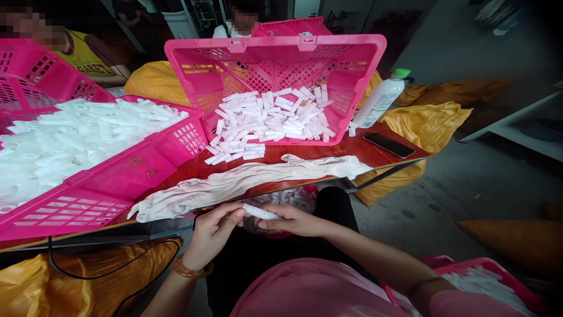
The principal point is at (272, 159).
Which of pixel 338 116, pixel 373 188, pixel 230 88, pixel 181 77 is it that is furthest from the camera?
pixel 373 188

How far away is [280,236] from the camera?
0.540 metres

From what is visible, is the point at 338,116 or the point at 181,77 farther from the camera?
the point at 338,116

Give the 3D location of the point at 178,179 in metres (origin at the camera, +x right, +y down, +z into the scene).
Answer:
(-0.296, 0.082, 0.434)

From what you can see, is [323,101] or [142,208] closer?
[142,208]

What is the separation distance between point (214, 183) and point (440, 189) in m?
1.797

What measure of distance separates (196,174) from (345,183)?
106.9 cm

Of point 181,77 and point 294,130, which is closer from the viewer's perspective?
point 181,77

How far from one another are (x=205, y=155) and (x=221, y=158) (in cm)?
7.7

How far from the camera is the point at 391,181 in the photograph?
2.826 ft

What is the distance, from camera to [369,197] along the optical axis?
101.1 cm

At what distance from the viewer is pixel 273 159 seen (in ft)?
1.574

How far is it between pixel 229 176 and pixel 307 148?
30.3 centimetres

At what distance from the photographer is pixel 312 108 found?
0.533m

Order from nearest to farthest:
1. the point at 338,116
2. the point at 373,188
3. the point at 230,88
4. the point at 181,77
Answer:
the point at 181,77 → the point at 338,116 → the point at 230,88 → the point at 373,188

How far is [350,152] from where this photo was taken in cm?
49.8

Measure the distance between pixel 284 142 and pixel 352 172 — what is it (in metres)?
0.264

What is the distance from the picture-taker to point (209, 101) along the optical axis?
458 millimetres

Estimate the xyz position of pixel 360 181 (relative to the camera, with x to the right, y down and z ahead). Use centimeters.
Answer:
(59.5, 20.0, 93.2)

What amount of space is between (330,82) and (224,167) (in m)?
0.539

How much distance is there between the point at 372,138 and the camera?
658 mm

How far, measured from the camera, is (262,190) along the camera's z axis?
1.309 feet

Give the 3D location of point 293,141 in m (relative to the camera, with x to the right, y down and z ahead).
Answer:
(0.078, -0.089, 0.514)
